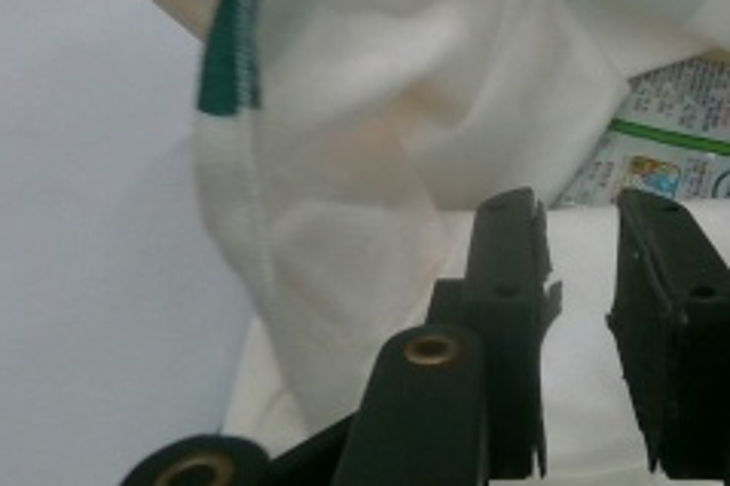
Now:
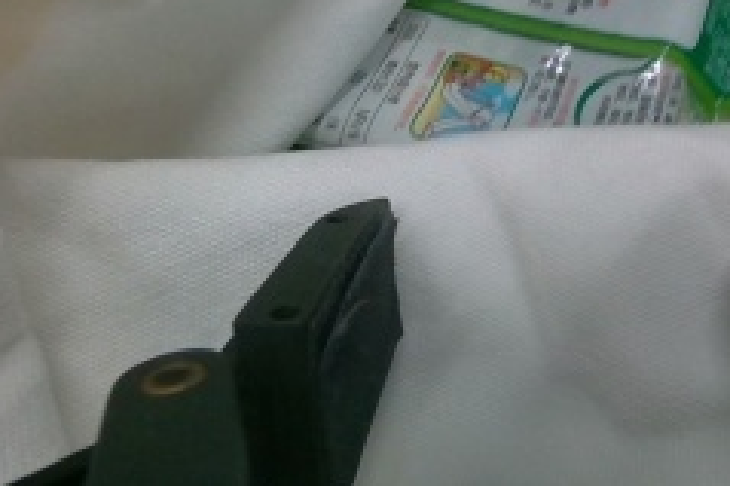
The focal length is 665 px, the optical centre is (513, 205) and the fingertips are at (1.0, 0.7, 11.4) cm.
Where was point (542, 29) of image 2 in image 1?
[687, 140]
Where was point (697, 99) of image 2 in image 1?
out of view
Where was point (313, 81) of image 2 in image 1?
[558, 174]
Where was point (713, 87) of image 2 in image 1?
out of view
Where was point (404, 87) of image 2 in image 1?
[607, 177]
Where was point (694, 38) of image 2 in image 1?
out of view
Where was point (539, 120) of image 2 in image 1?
[690, 196]
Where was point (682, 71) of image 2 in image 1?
out of view
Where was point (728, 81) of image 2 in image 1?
out of view
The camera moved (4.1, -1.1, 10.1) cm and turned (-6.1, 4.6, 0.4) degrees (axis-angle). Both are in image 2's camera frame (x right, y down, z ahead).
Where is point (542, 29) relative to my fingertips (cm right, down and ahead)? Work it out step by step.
Same point in image 1: (687, 140)
Lens distortion: small
With the camera's turn undone = (687, 140) rotated by (6.1, -4.6, -0.4) degrees = (633, 68)
Shift in x = 633 - 542 = 91 px
Pixels from centre = 633 - 513 = 120 px
Depth = (focal length * move right - pixels from centre * move ahead) / shift = (665 * 4.1 - 120 * 10.1) / 91 = (2726.5 - 1212) / 91 = 1514.5 / 91 = 16.6 cm
Right of the camera = (x - centre x) * depth / focal length = (542 - 513) * 16.6 / 665 = 0.7 cm
Down from the camera = (y - centre y) * depth / focal length = (29 - 205) * 16.6 / 665 = -4.4 cm
Offset = (right, down, depth) - fingertips = (0.7, -4.4, 16.6) - (1.0, 0.7, 11.4) = (-0.3, -5.1, 5.2) cm
Between the fingers? no
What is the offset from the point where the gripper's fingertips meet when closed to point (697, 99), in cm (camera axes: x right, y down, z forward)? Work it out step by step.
Same point in image 1: out of view, so can't triangulate
Depth ≈ 16.4 cm
Right of the camera = (x - centre x) * depth / focal length = (697 - 513) * 16.4 / 665 = 4.5 cm
Down from the camera = (y - centre y) * depth / focal length = (99 - 205) * 16.4 / 665 = -2.6 cm
Offset = (right, down, depth) - fingertips = (4.5, -2.6, 16.4) - (1.0, 0.7, 11.4) = (3.5, -3.3, 5.0) cm
Between the fingers? no
